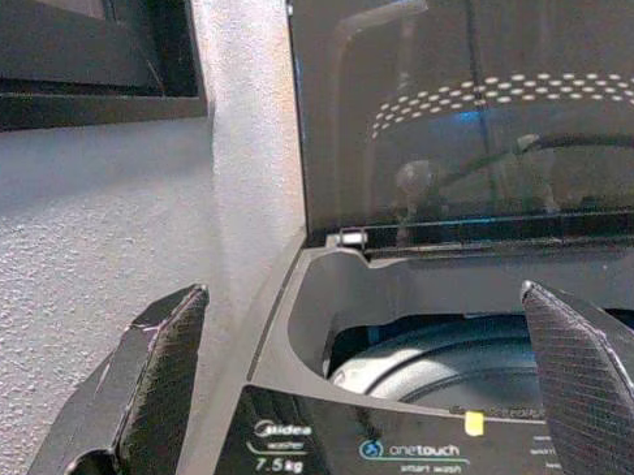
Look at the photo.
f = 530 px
Q1. Say which is nearer to the lens: the black control panel at pixel (397,458) or the point at (345,194).
A1. The black control panel at pixel (397,458).

Q2. Say which is nearer to the lens: the point at (241,276) or the point at (327,115).
A2. The point at (327,115).

Q3. Say which is nearer to the lens: the point at (93,156) or the point at (263,410).
A3. The point at (263,410).

